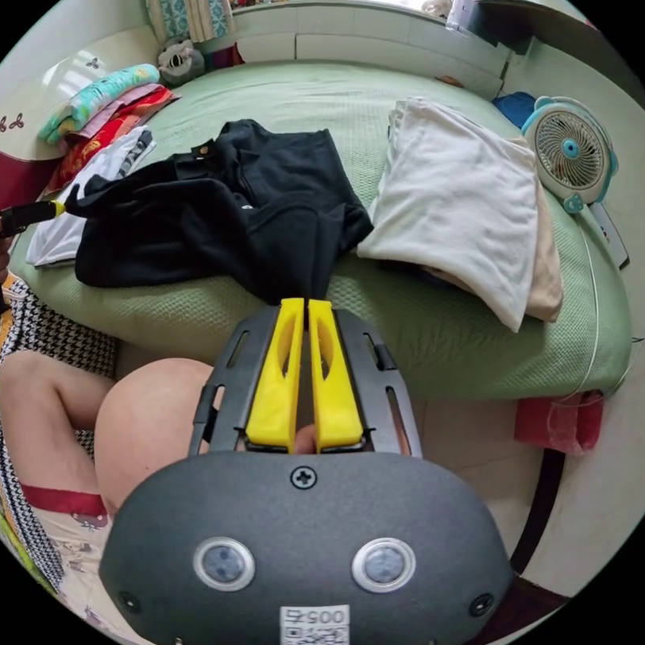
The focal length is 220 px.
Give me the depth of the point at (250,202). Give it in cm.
29.3 cm.
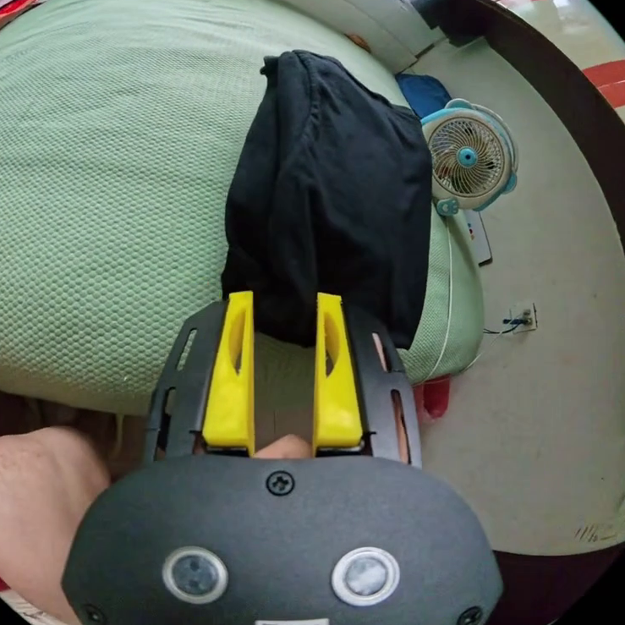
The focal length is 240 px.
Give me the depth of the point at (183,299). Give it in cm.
19.8 cm.
